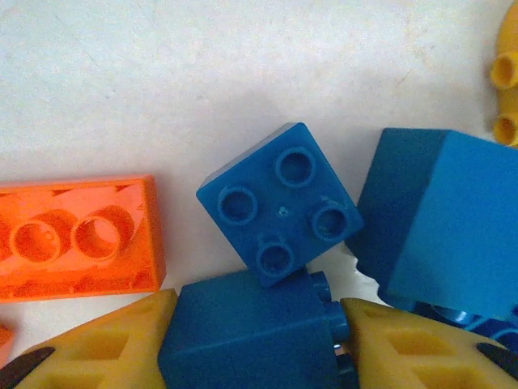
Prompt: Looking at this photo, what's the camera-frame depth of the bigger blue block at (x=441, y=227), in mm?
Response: 70 millimeters from the camera.

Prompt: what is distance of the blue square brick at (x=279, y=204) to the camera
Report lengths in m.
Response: Maybe 0.08 meters.

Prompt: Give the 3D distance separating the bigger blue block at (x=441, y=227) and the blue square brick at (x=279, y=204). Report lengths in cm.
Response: Around 4 centimeters.

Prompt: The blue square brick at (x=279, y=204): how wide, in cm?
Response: Around 3 centimeters, I'd say.

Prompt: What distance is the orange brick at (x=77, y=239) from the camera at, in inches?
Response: The camera is 3 inches from the orange brick at (x=77, y=239).

